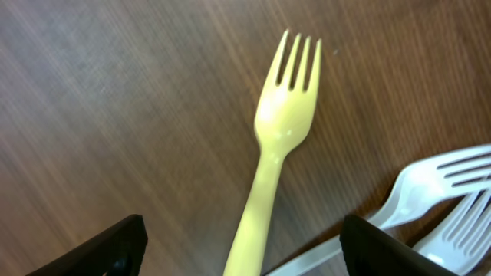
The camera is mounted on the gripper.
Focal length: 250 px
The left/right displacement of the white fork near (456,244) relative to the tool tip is eleven centimetres to the right.
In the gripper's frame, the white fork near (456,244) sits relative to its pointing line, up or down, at three centimetres down.
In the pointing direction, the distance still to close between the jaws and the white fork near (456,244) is two centimetres.
